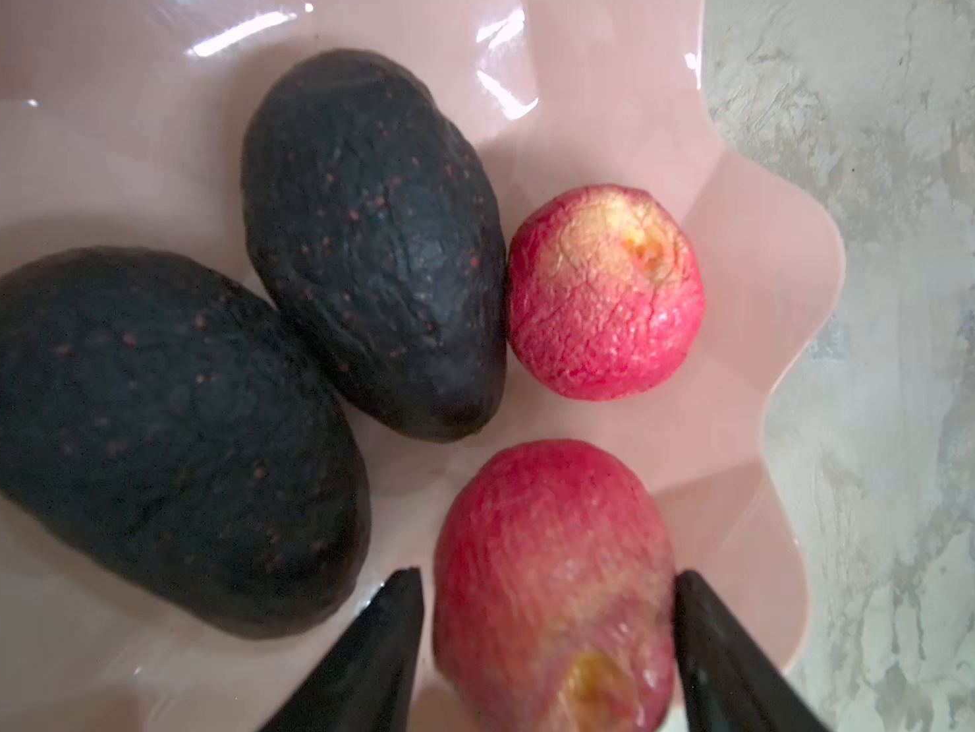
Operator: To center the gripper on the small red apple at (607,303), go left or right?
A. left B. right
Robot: B. right
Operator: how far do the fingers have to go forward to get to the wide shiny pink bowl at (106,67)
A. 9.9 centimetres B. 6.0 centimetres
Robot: B. 6.0 centimetres
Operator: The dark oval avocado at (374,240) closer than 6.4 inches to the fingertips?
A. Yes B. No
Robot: A. Yes
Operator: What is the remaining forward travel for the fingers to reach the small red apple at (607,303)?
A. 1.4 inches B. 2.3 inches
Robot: A. 1.4 inches
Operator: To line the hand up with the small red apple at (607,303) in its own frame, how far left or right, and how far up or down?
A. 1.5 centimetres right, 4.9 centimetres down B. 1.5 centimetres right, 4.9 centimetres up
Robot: B. 1.5 centimetres right, 4.9 centimetres up
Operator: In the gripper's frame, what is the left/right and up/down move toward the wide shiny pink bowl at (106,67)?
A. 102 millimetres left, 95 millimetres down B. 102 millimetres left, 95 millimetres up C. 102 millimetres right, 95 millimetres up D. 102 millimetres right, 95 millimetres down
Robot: B. 102 millimetres left, 95 millimetres up
